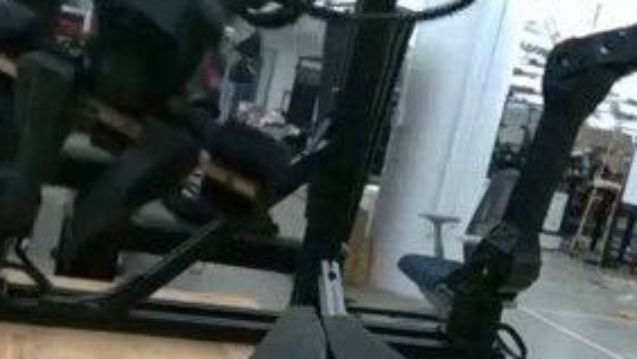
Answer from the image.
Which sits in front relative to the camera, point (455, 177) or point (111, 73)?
point (111, 73)
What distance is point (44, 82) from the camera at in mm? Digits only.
379
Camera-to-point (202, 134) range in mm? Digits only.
392
